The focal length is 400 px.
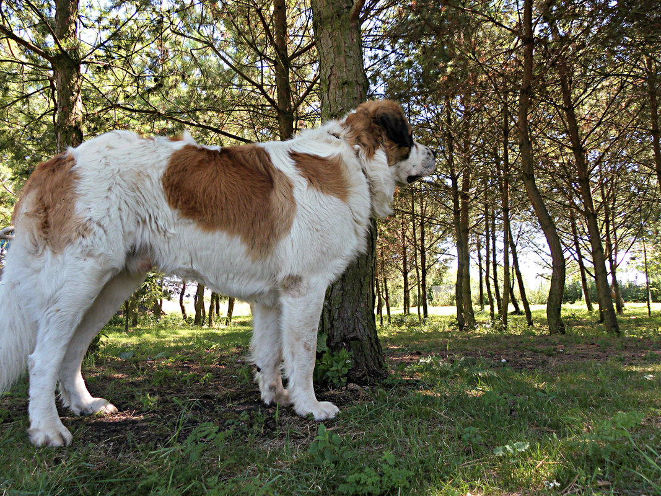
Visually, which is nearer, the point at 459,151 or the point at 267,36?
the point at 267,36

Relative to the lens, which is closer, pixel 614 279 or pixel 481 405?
pixel 481 405

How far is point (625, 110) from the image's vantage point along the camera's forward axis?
34.4 feet

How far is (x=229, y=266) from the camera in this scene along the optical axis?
9.33 ft

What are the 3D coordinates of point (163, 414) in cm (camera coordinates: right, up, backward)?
(-120, -119, -284)

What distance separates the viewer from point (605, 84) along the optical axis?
1121 centimetres

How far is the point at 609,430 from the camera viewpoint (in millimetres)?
1940

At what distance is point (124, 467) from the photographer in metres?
2.00

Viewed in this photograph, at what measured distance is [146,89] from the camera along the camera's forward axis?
6.86m

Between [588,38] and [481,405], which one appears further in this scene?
[588,38]

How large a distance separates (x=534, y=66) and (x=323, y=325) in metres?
7.68

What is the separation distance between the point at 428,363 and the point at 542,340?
4.70 m

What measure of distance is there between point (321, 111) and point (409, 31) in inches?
116

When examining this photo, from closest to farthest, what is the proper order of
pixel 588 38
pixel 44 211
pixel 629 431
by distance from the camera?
pixel 629 431 < pixel 44 211 < pixel 588 38

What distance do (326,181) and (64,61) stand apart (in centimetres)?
428

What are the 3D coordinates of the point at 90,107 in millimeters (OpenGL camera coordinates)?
(-4345, 2541, -7142)

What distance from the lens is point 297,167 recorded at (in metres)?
3.07

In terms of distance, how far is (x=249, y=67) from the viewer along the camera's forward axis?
25.2ft

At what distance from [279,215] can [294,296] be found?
0.60 meters

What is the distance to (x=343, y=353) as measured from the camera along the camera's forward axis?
359 centimetres

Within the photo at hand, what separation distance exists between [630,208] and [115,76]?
1697 cm

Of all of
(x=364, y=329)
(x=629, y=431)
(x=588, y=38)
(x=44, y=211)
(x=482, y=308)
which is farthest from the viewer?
(x=482, y=308)

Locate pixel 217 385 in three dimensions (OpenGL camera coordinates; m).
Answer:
(-1.04, -1.27, -3.66)
